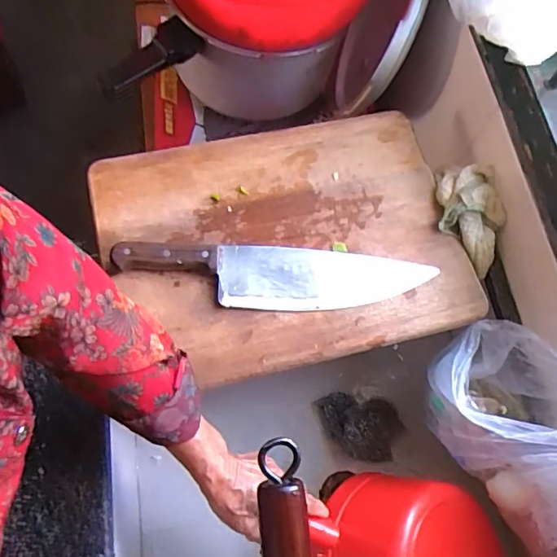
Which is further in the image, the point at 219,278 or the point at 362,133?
the point at 362,133

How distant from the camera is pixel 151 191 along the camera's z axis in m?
0.574

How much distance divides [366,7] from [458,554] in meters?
0.784

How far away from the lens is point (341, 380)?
69.8cm

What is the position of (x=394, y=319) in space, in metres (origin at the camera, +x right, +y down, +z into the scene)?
(0.124, 0.044, 0.527)

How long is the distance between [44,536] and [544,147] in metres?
0.631

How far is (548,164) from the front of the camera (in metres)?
0.516

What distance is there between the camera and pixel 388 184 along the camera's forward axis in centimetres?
59.7

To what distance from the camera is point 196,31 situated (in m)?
0.678

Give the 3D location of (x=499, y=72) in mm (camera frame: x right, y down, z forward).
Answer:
(249, -232, 555)

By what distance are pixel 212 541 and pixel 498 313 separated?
459 millimetres

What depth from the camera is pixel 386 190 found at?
59.3cm

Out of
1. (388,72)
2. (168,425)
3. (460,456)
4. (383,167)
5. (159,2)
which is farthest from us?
(159,2)

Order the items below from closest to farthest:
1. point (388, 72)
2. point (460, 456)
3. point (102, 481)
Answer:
point (102, 481) < point (460, 456) < point (388, 72)

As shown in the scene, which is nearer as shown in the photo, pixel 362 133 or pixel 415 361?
pixel 362 133

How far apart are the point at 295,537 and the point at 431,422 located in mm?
303

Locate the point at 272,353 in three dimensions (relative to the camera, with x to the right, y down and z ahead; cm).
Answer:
(-0.6, 7.6, 49.8)

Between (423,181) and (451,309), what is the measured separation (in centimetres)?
16.5

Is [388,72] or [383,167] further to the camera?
[388,72]

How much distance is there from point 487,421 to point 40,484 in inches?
16.96

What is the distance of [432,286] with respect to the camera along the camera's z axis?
0.546 m

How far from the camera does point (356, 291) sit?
53.5 cm

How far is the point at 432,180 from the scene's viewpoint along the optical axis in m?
0.598
